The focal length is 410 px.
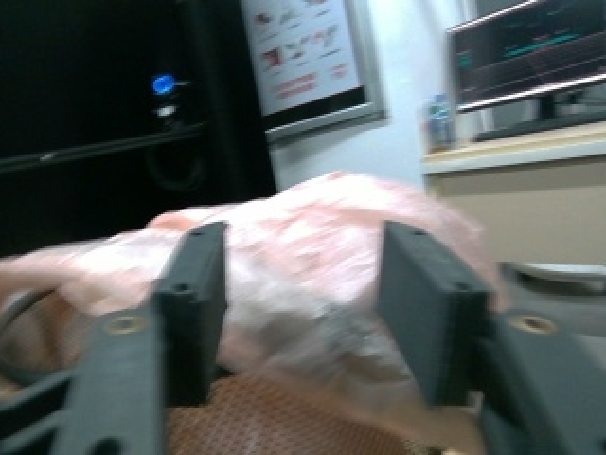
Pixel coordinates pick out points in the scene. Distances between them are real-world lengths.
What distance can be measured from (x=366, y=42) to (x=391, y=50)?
99mm

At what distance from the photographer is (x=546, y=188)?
1.366 metres

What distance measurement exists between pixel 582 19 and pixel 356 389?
1846 mm

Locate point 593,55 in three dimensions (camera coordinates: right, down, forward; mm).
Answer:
(1007, -597, 1509)

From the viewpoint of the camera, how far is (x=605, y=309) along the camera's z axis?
1675 mm

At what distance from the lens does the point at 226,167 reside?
5.593 ft

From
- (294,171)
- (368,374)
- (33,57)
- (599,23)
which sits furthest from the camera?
(294,171)

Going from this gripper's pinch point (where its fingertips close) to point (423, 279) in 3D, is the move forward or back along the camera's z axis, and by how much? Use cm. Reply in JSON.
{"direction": "back", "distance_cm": 2.9}

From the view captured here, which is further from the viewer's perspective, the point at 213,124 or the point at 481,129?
the point at 481,129

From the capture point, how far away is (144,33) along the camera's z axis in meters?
1.537

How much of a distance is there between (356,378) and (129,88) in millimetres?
1638

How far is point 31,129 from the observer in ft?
4.068

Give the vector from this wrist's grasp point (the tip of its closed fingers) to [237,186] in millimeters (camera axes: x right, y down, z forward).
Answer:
(-278, -179, 1616)

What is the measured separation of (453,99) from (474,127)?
21.2 cm

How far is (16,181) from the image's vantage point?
47.64 inches

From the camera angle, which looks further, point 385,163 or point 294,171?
point 294,171

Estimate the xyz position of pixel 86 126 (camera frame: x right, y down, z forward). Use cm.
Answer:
(-75.6, -35.4, 137.4)

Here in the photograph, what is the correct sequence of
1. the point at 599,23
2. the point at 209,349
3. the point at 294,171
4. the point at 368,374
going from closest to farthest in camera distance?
the point at 209,349 < the point at 368,374 < the point at 599,23 < the point at 294,171

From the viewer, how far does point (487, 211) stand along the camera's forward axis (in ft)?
4.946

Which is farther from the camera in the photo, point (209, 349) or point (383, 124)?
point (383, 124)

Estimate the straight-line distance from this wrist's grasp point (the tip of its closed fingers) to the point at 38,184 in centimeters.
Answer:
144.2

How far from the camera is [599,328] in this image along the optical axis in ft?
5.122

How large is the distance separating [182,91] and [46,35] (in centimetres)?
51.6

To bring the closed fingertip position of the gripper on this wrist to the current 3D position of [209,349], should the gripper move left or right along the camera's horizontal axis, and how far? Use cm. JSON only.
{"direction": "left", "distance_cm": 1.9}

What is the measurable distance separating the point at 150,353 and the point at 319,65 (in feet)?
5.729

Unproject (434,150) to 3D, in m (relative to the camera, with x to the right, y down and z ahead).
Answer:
(0.498, -0.293, 1.611)

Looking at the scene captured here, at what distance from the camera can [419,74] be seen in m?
1.570
